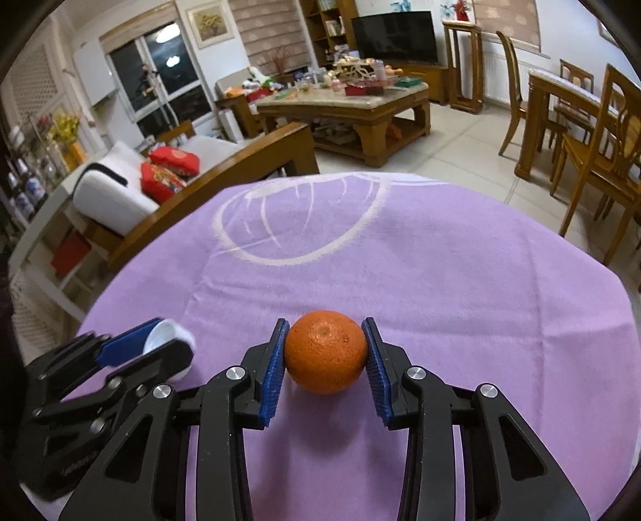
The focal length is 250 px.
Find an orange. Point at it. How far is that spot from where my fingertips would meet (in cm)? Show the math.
Where the fingertips would meet: at (324, 337), depth ~ 12.9 cm
Orange: at (325, 346), depth ~ 9.5 cm
Forward = object depth - fingertip depth = 9.5 - 12.9 = -3.4 cm
Right of the fingertips ~ 0.0 cm
Down from the fingertips ~ -0.6 cm
Straight-line distance = sqrt(forward**2 + right**2 + down**2) = sqrt((-3.4)**2 + 0.0**2 + (-0.6)**2) = 3.5 cm
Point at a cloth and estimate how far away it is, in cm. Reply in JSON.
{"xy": [484, 295], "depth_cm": 12.3}
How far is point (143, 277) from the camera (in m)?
0.22
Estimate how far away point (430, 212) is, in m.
0.17
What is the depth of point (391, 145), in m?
1.49
